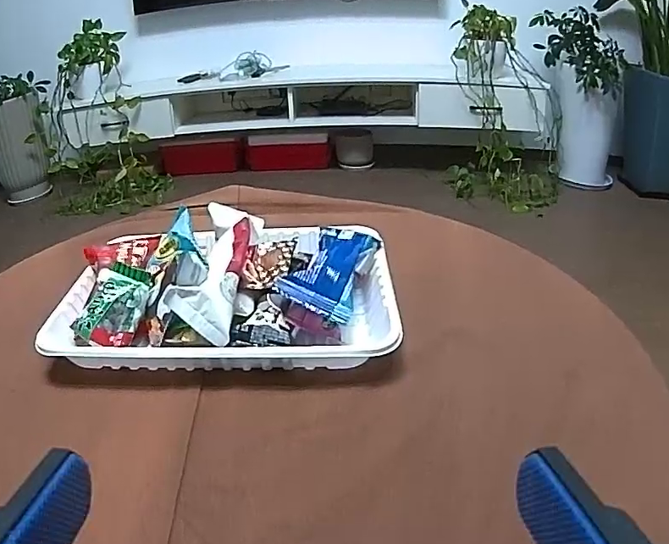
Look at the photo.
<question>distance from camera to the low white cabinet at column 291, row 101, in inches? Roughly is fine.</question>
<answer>78 in</answer>
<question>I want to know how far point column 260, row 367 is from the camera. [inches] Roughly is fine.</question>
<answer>15 in</answer>
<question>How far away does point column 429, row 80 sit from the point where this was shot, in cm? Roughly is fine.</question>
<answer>191 cm</answer>
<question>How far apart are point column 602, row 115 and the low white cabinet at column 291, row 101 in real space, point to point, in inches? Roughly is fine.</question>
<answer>51 in</answer>
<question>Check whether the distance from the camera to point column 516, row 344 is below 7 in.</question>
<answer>no</answer>
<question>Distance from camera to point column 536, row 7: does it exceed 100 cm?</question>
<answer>yes</answer>
